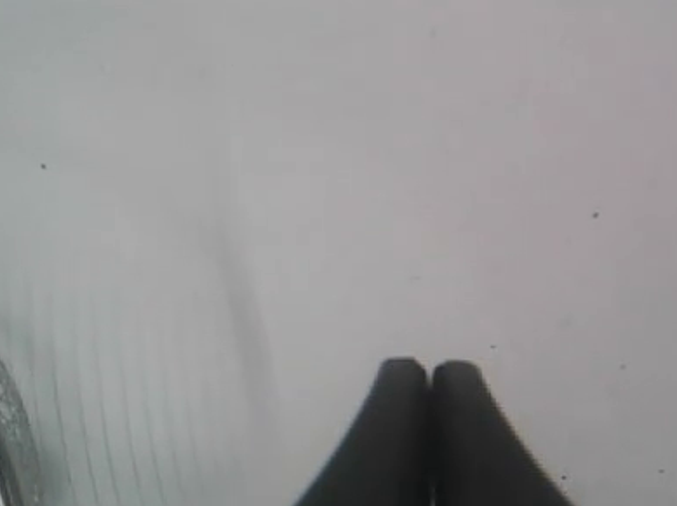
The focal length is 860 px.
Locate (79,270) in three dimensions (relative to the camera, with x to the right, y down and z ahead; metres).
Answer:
(-0.076, 0.005, 0.265)

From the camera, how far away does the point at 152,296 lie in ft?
0.854

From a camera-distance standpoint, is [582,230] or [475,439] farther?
[582,230]

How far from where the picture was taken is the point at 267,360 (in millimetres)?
256

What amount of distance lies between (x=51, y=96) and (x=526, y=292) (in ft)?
0.485

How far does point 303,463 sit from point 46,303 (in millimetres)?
91

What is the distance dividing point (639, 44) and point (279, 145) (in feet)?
0.333

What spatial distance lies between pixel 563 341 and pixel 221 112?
0.116 metres

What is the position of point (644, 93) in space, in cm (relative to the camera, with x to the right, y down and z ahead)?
(8.0, -4.2, 21.8)

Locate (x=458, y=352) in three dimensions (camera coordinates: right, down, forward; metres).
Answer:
(0.034, 0.028, 0.242)

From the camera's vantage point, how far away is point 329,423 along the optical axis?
255mm

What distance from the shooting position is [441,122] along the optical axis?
232 mm

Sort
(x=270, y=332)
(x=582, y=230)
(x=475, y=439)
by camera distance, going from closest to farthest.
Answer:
(x=475, y=439)
(x=582, y=230)
(x=270, y=332)

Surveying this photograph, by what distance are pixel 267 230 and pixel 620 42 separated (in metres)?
0.110

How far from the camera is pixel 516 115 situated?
0.744 ft

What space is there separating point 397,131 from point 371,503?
0.536ft

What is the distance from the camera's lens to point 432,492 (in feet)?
0.324

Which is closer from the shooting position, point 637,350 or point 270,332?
point 637,350

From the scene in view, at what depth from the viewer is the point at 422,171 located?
0.773 feet

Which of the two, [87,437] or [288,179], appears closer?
[288,179]

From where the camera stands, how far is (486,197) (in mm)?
233

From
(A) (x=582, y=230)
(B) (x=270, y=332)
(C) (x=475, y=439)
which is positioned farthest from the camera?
(B) (x=270, y=332)

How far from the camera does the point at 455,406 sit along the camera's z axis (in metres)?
0.101
